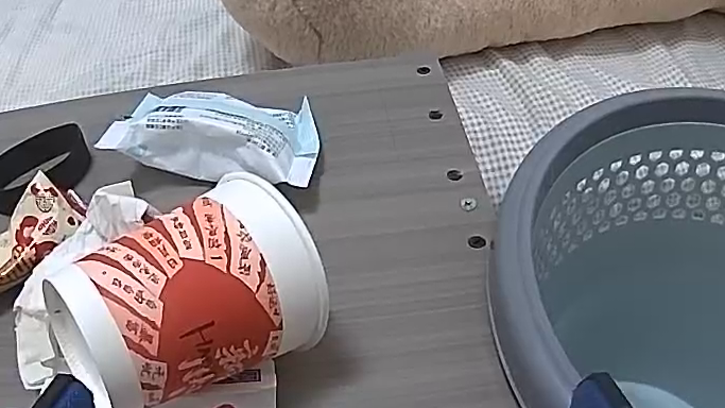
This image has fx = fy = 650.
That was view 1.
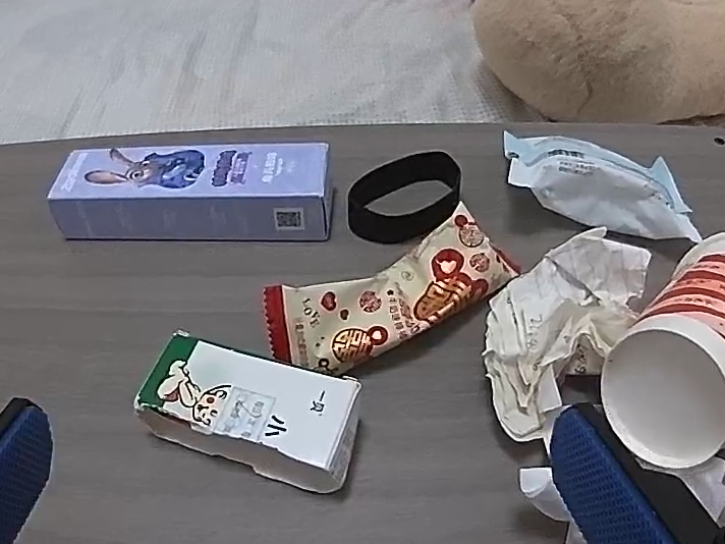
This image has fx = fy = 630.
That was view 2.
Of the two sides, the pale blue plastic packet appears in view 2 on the right.
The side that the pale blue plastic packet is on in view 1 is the left.
